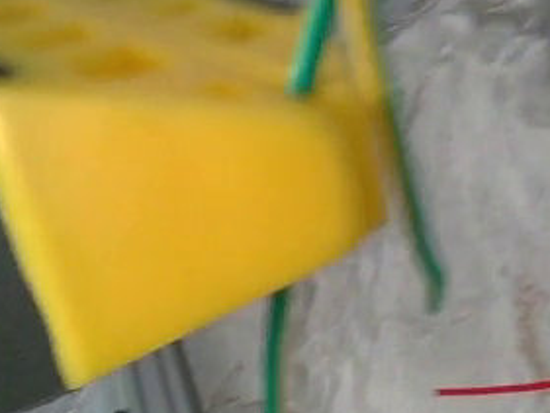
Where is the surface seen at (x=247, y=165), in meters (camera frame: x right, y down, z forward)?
(-0.003, -0.004, 0.078)

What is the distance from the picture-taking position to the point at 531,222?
383 mm

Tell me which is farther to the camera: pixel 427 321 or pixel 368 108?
pixel 427 321

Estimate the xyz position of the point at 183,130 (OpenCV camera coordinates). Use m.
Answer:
(-0.009, -0.007, 0.078)

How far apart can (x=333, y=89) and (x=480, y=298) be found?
1.061 feet

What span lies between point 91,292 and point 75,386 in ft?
0.040

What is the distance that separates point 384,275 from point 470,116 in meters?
0.114

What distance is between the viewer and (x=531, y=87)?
44.2cm

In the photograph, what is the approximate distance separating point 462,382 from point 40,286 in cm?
31.1

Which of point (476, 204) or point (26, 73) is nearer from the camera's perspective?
point (26, 73)

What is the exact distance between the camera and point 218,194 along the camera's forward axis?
0.258 ft

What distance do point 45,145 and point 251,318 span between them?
0.487m

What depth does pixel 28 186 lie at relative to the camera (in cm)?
8.1

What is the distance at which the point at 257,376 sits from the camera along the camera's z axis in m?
0.512

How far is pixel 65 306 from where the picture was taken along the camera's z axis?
0.083 m

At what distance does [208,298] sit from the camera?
81 mm

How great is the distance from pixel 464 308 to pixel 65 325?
0.329 metres

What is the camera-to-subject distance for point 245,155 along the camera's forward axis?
0.077 meters

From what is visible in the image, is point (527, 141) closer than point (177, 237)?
No

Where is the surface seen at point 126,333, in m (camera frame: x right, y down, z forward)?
(-0.016, 0.014, 0.083)

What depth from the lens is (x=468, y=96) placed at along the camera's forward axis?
19.18 inches
